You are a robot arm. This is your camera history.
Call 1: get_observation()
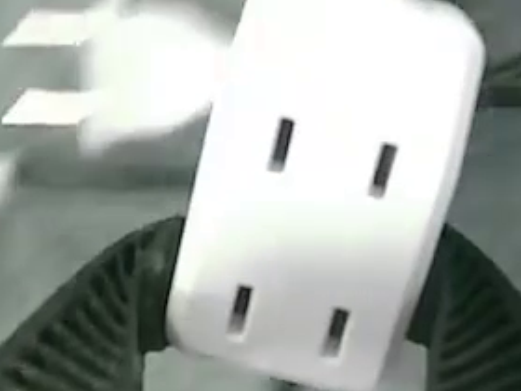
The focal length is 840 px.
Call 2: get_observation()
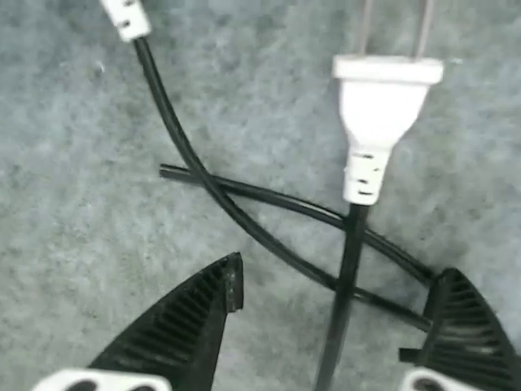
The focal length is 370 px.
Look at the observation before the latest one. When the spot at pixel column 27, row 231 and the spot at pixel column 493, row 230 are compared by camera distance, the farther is the spot at pixel column 27, row 231.
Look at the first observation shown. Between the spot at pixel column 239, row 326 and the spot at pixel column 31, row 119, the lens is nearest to the spot at pixel column 239, row 326.
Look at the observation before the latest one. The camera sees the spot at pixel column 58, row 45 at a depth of 16.3 centimetres.
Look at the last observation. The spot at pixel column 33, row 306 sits 16.0 centimetres from the camera.
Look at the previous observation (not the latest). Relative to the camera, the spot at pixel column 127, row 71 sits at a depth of 16.0 centimetres.
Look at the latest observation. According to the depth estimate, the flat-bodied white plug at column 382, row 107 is 10.6 centimetres from the camera.
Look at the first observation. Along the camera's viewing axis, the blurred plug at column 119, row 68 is 16.1 centimetres out.
